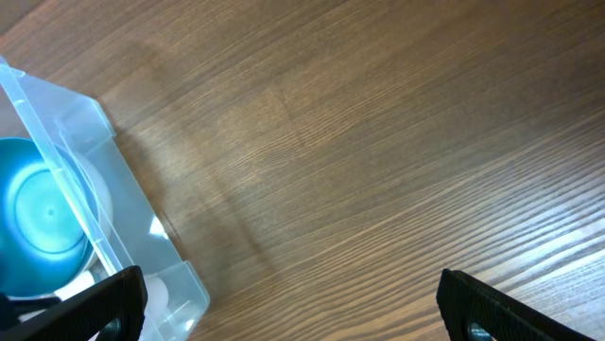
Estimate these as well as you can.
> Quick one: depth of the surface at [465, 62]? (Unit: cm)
35.9 cm.
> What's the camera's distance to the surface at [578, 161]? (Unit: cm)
34.2 cm.
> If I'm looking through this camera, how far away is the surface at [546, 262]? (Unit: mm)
350 mm.
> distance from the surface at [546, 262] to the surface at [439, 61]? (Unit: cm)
26.5 cm.
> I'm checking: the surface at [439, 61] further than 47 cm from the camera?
Nope.
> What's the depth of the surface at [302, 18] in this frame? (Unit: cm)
38.9 cm.
